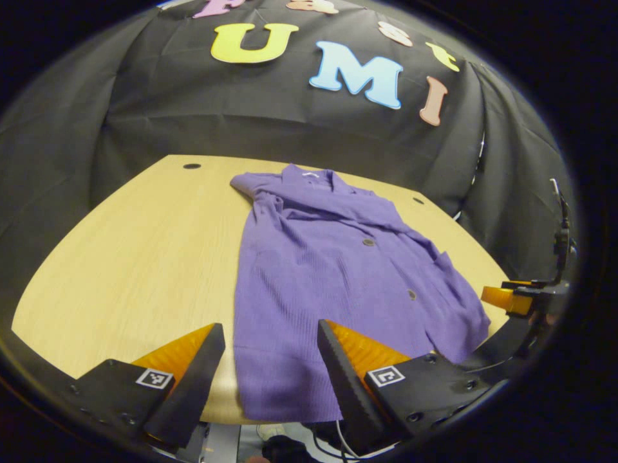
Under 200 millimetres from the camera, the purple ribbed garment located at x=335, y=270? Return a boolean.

false

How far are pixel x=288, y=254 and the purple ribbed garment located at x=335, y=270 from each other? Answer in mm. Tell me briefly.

Straight line: 76 millimetres.

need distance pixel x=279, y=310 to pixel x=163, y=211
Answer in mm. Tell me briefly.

I'd say 302 millimetres.

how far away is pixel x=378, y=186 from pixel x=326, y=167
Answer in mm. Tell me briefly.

I'd say 238 millimetres.

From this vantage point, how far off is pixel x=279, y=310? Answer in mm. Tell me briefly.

That's 217 millimetres.

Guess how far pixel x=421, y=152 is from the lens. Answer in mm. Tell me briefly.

About 828 millimetres.

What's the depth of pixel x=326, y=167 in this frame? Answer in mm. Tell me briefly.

The depth is 826 millimetres.

